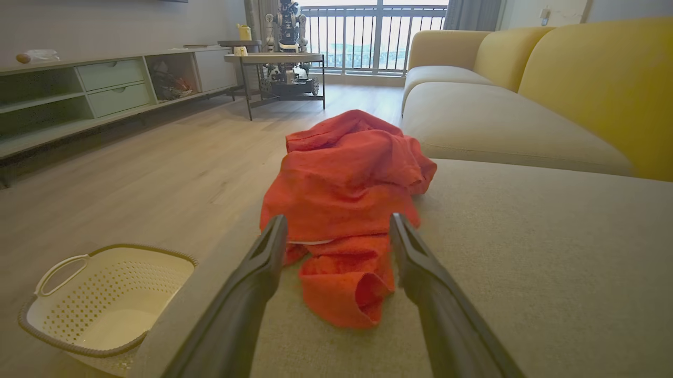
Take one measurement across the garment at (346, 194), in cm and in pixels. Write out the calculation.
True size ≈ 20.5 cm
Endpoints: (306, 304), (376, 117)
Apparent size = √((376 - 306)² + (304 - 117)²) = 200 px
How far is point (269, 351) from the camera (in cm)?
19.8
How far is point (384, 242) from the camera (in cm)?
23.2
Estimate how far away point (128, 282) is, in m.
0.617
